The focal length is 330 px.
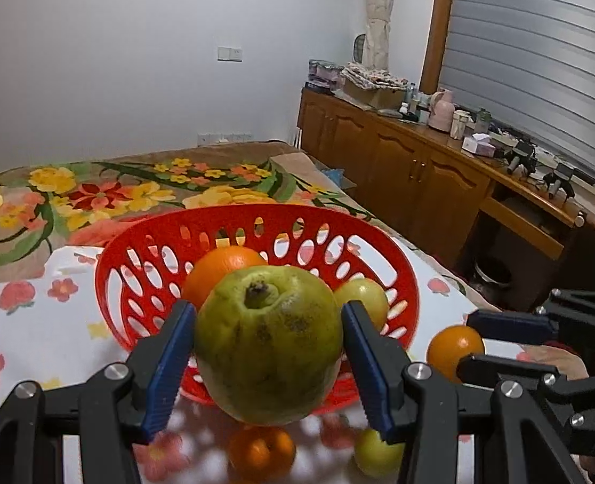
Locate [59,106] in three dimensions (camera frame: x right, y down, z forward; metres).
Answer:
(-1.372, -0.772, 1.413)

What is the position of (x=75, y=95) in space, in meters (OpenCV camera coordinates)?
(-1.272, -0.835, 1.435)

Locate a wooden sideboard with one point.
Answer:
(424,172)

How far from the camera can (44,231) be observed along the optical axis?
28.92 inches

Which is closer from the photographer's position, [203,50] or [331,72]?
[203,50]

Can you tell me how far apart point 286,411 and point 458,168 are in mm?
1466

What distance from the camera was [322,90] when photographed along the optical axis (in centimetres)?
204.3

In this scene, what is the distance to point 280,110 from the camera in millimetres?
2209

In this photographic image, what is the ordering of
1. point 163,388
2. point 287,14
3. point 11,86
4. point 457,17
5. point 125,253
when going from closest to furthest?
point 163,388, point 125,253, point 11,86, point 457,17, point 287,14

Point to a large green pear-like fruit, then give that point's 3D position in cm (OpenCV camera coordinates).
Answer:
[268, 342], at (-0.8, 2.8, 8.7)

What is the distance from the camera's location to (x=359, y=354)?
0.096 metres

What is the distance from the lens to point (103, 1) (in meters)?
1.199

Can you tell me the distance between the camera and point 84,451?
1.80 inches

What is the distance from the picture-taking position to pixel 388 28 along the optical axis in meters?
1.796

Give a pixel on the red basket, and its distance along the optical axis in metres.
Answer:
(146, 252), 0.260 metres

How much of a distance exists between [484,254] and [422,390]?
1.784 m

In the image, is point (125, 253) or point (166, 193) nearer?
point (125, 253)

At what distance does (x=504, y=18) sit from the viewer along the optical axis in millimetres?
1225

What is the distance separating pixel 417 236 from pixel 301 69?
4.639ft

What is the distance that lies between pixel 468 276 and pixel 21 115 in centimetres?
263.9
